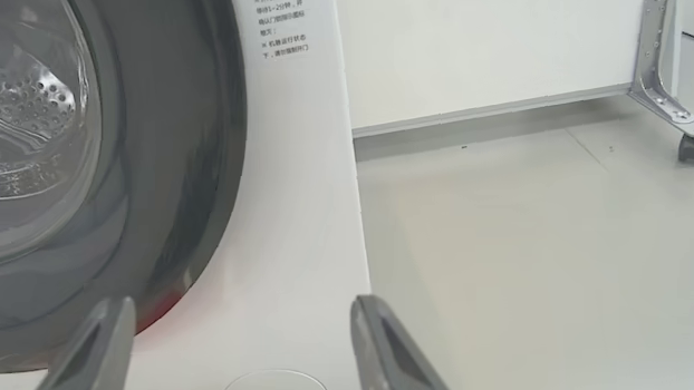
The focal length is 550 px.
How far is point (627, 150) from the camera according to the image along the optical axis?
111.8 cm

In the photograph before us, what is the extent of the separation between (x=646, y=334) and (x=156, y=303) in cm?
59.7

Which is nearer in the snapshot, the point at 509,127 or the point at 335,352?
the point at 335,352

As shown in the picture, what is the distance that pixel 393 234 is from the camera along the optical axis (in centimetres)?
99.5

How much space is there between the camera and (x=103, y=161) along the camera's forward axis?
15.60 inches

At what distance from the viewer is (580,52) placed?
1124 millimetres

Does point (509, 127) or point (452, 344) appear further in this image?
point (509, 127)

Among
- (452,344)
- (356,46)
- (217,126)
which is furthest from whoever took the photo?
(356,46)

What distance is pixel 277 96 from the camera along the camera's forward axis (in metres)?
0.399

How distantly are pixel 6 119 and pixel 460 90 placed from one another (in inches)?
34.42

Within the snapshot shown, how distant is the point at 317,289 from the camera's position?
0.482 meters

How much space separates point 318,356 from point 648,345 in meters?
0.423

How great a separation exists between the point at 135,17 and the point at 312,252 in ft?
0.725

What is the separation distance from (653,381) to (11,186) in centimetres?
69.5

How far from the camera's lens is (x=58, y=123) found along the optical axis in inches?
16.75

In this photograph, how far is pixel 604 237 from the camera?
0.896 meters

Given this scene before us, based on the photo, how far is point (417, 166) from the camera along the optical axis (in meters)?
1.210

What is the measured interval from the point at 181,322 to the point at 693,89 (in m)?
1.240

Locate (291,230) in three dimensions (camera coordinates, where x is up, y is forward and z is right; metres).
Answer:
(-0.028, 0.450, -0.045)

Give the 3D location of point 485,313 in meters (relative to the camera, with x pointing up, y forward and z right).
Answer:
(-0.165, 0.778, 0.191)

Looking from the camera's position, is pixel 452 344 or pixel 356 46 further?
pixel 356 46

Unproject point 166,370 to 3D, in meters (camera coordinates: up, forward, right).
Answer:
(-0.170, 0.502, -0.175)

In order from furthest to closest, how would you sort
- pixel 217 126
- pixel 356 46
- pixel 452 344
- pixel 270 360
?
pixel 356 46 → pixel 452 344 → pixel 270 360 → pixel 217 126
